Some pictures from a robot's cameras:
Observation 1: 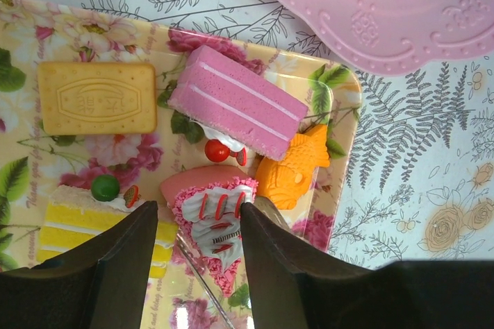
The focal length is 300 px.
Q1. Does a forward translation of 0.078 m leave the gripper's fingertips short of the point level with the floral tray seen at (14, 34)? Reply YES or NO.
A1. NO

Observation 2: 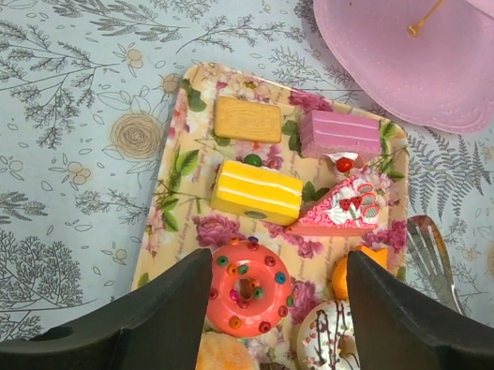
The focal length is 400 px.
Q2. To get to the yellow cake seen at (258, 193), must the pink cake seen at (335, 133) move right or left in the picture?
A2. left

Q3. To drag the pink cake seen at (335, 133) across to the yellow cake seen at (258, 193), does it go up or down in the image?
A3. down

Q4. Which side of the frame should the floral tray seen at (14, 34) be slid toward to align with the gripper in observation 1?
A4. right

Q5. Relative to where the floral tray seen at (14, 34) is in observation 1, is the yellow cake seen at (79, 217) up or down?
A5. down

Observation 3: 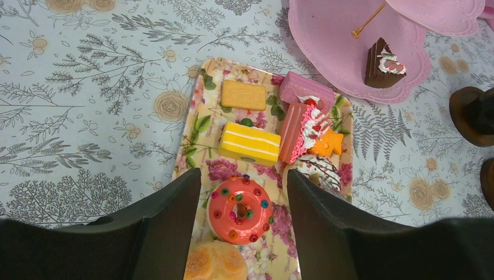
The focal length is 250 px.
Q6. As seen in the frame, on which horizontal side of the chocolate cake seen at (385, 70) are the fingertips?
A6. left

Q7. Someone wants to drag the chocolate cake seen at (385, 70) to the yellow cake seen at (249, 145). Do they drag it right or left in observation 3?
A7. left

